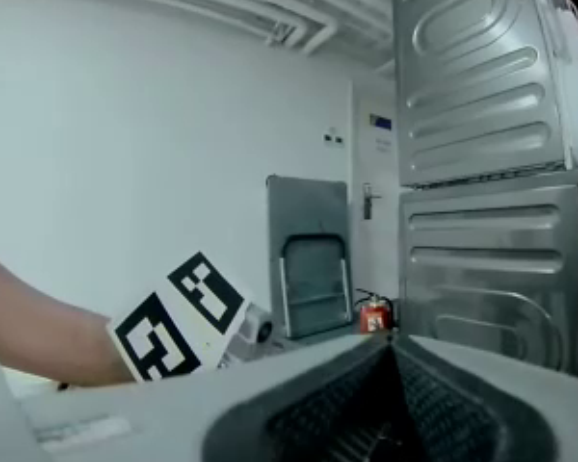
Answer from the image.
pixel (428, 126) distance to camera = 69.1 cm
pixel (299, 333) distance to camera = 202.0 cm
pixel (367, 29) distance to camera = 217.6 cm
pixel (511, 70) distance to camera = 45.4 cm
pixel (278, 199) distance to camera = 205.4 cm
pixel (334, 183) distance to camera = 230.2 cm
